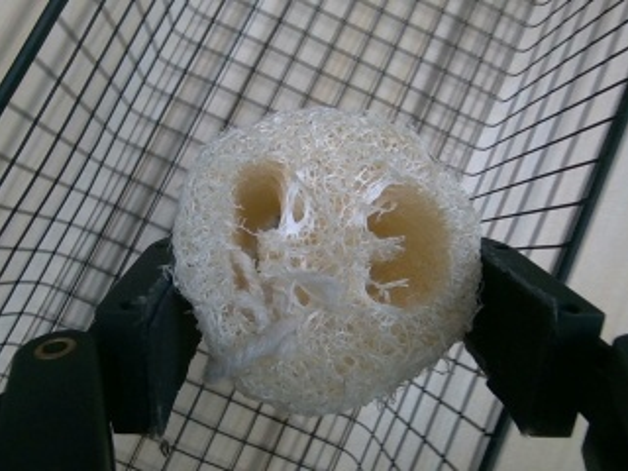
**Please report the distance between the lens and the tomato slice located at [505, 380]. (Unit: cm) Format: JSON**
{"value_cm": null}

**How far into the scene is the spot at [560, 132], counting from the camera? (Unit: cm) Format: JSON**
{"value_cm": 20.7}

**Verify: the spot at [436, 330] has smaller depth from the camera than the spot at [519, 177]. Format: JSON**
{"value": true}

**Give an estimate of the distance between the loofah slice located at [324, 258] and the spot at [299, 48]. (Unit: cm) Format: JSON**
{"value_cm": 14.1}

